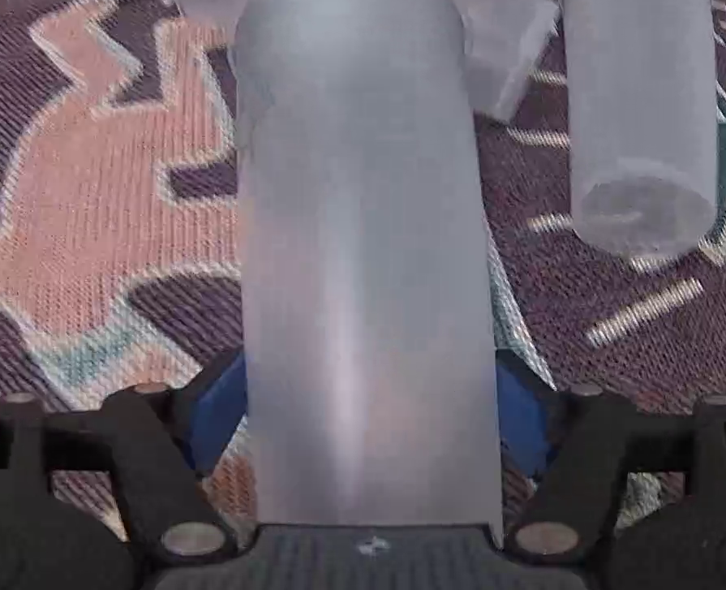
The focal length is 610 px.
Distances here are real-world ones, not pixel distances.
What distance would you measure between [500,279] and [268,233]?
4.01 inches

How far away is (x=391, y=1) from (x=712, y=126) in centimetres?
13.7

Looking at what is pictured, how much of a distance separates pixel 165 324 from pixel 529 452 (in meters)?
0.12

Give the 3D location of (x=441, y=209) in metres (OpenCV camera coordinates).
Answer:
(0.017, -0.018, 0.128)

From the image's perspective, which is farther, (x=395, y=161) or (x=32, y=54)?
(x=32, y=54)

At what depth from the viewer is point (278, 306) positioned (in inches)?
4.77

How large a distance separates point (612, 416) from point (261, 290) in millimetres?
73

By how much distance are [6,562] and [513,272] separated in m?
0.18

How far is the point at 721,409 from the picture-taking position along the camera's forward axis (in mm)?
89

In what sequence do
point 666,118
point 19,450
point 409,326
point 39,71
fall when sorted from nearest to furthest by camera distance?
point 19,450 < point 409,326 < point 666,118 < point 39,71

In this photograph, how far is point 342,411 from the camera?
11.0 cm

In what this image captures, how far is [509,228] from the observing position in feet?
0.70

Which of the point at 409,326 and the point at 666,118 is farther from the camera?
the point at 666,118

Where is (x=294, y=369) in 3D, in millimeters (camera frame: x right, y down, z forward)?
(-13, 14, 115)

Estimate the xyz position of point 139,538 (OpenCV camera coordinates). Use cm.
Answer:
(-2.6, 2.9, 6.4)

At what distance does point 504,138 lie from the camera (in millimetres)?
237

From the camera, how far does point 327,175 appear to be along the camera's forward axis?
4.99 inches

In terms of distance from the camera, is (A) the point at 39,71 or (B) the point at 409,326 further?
(A) the point at 39,71

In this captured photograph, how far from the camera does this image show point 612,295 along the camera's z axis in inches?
8.12

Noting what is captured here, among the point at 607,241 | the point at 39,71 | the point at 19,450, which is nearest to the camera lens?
the point at 19,450

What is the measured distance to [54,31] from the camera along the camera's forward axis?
258 mm

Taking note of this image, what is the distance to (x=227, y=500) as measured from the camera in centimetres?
16.0

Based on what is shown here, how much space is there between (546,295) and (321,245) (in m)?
0.11
